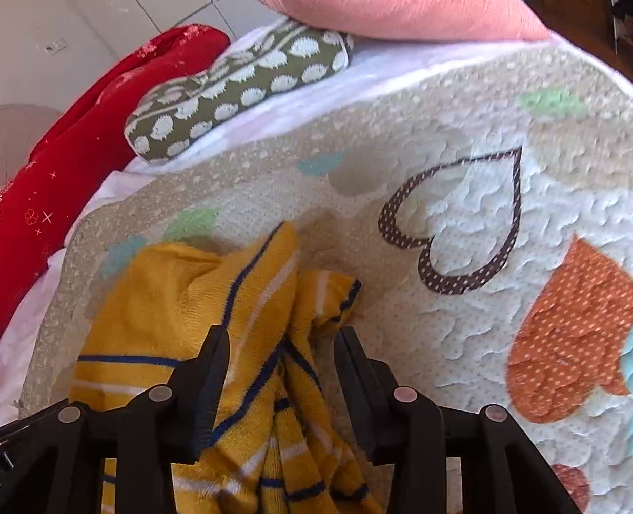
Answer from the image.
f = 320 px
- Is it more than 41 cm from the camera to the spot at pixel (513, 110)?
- no
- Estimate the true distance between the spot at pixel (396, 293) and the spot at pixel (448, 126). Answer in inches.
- roughly 6.5 in
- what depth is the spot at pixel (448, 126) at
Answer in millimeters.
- roughly 250 mm
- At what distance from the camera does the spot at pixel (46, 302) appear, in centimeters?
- roughly 42.8 cm
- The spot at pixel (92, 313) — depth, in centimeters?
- roughly 31.9 cm
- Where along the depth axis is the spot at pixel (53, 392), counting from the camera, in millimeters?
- roughly 265 mm
